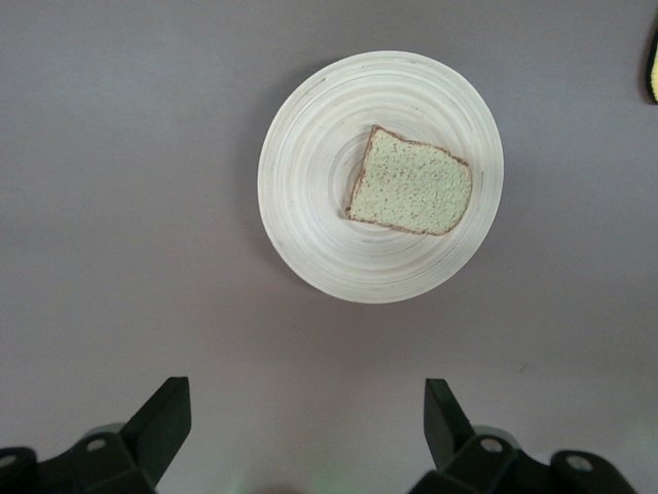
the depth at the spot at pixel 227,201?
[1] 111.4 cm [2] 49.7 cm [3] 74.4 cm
2
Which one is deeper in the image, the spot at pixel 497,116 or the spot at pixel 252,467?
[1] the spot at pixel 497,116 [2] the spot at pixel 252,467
2
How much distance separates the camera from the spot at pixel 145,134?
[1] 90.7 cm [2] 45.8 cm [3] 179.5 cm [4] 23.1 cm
2
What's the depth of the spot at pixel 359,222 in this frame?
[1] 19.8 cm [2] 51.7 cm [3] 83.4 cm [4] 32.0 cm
2
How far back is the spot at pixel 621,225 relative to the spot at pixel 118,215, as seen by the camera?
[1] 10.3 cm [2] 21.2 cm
1
